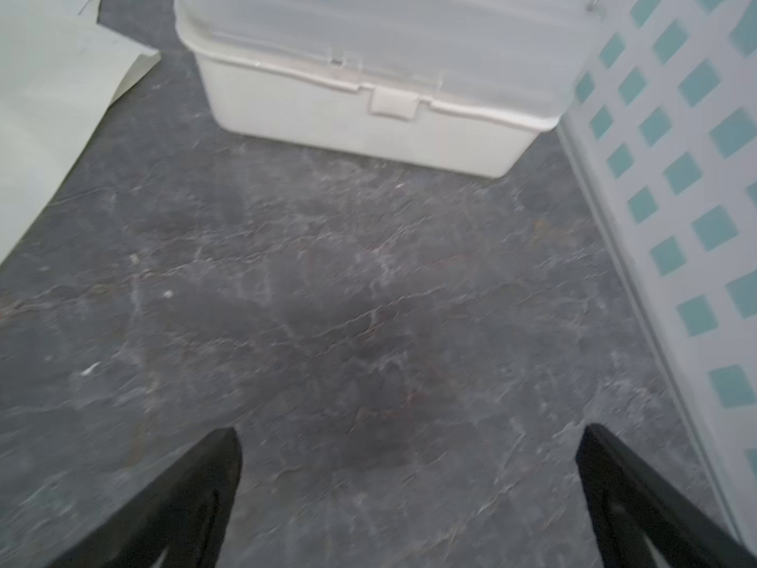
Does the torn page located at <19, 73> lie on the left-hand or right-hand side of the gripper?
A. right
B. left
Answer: B
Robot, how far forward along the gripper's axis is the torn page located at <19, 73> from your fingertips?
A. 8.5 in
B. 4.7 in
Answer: A
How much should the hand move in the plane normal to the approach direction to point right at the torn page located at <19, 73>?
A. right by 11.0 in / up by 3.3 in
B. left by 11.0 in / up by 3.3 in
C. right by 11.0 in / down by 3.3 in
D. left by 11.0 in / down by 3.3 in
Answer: B
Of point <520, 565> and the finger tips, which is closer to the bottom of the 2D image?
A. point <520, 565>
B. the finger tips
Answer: A
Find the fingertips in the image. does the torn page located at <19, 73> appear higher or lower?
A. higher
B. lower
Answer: A
